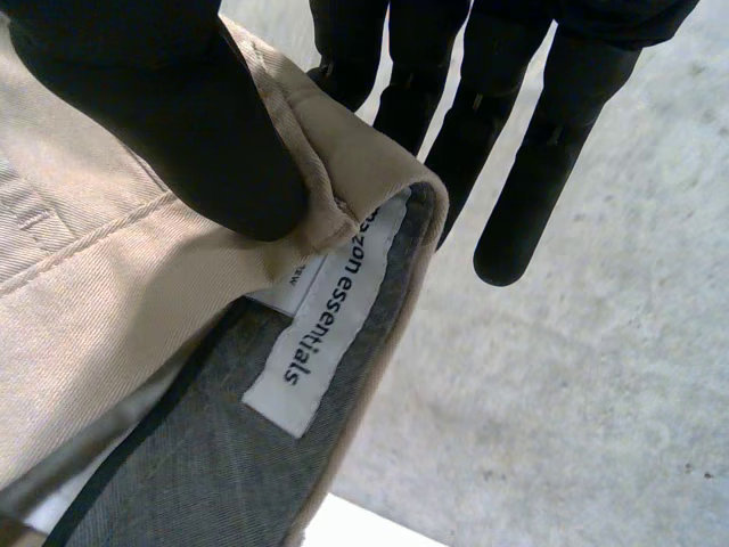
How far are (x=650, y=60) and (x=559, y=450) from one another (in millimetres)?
459

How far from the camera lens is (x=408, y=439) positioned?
0.573 metres

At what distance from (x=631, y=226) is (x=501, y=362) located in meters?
0.217

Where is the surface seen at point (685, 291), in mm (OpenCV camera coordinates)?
(369, 24, 506)

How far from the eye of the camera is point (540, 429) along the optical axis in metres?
0.543

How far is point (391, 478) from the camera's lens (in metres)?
0.579

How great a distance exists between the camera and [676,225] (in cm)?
50.2

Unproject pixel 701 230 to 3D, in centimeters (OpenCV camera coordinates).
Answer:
(38.1, -4.4, 49.7)

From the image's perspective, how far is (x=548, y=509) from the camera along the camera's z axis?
1.795ft

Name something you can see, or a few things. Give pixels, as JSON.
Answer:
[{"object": "label", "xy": [326, 331]}]

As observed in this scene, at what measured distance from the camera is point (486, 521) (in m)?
0.561

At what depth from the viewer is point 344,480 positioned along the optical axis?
1.940 ft

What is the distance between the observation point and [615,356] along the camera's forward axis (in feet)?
1.718

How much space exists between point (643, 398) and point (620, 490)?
0.380 feet
